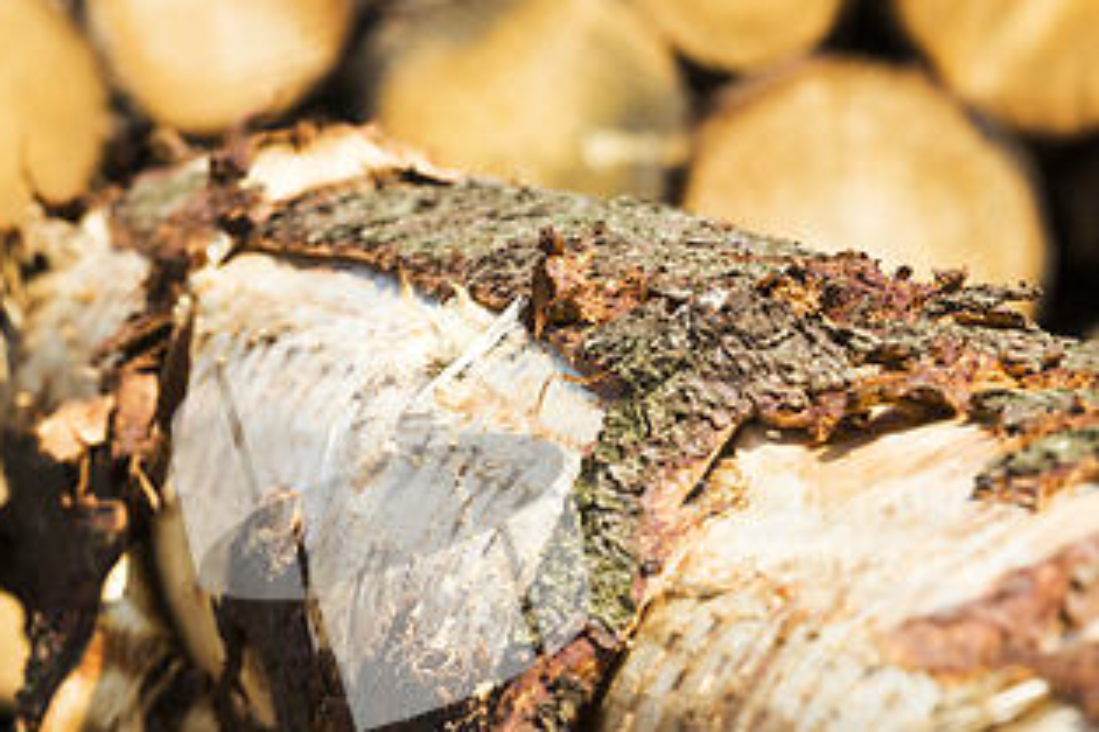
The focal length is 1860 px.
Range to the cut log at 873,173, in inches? Its depth is about 49.5 inches.
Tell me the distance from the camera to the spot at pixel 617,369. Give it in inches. 22.7 inches.
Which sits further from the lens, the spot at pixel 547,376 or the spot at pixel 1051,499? The spot at pixel 547,376.
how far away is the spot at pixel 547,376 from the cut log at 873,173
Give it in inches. Looks like 28.2 inches.
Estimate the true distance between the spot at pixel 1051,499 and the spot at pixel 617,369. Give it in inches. approx 5.4 inches
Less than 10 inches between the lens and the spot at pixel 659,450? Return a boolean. false
